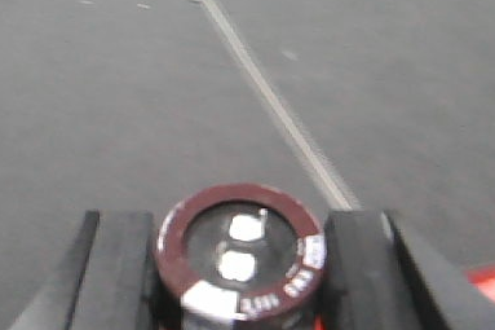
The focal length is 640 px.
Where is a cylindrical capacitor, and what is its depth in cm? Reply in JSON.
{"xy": [242, 250], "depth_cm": 11.0}
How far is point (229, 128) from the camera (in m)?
0.728
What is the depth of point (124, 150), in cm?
68.3
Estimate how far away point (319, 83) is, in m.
0.822
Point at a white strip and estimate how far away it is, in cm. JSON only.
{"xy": [319, 168], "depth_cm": 67.6}
